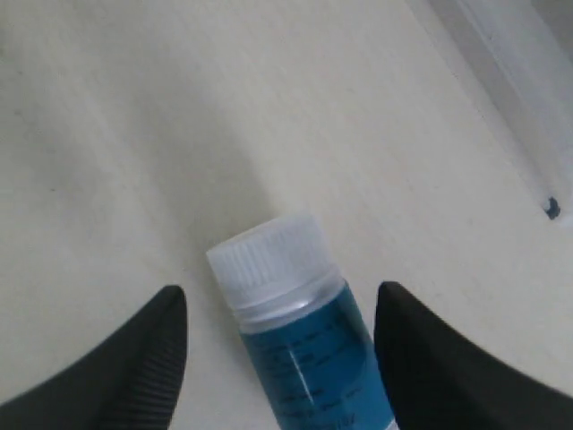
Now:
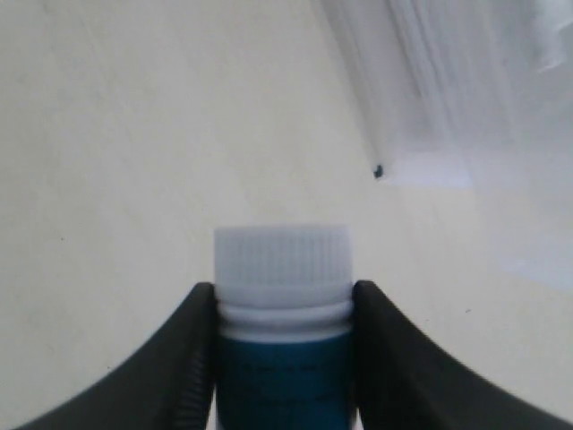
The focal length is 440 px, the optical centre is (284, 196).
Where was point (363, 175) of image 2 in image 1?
[528, 216]
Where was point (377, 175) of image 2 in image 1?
[552, 214]
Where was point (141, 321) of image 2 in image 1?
out of view
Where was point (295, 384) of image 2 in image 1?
moved
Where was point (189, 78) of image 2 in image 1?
[239, 117]
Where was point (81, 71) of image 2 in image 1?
[70, 137]
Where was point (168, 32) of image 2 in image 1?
[198, 54]
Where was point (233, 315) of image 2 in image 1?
moved
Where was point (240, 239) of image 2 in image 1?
moved
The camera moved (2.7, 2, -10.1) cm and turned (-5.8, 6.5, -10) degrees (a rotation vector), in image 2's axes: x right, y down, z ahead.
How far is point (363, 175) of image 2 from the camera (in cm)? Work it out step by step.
In image 1: (528, 216)
Lens distortion: small
Without the rotation = (528, 216) rotated by (5.8, -6.5, 10) degrees = (463, 207)
Parallax in x = 463 - 363 = 100 px
Pixels from centre = 463 - 284 = 179 px
Depth = (focal length * move right - pixels from centre * move ahead) / parallax = (440 * 2.7 - 179 * (-10.1)) / 100 = (1188 - (-1807.9)) / 100 = 2995.9 / 100 = 30.0 cm
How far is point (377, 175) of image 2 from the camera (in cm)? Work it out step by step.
In image 1: (552, 214)
Lens distortion: small
Without the rotation = (552, 214) rotated by (5.8, -6.5, 10) degrees = (484, 209)
Parallax in x = 484 - 377 = 107 px
Pixels from centre = 484 - 284 = 200 px
Depth = (focal length * move right - pixels from centre * move ahead) / parallax = (440 * 2.7 - 200 * (-10.1)) / 107 = (1188 - (-2020)) / 107 = 3208 / 107 = 30.0 cm
